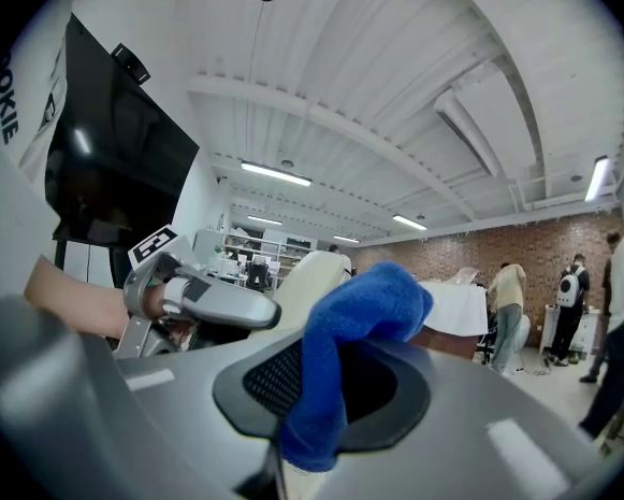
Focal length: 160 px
distant one of the spot at pixel (x=251, y=181), the cloth @ (x=351, y=317)	The spot at pixel (x=251, y=181).
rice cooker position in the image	Rice cooker not visible.
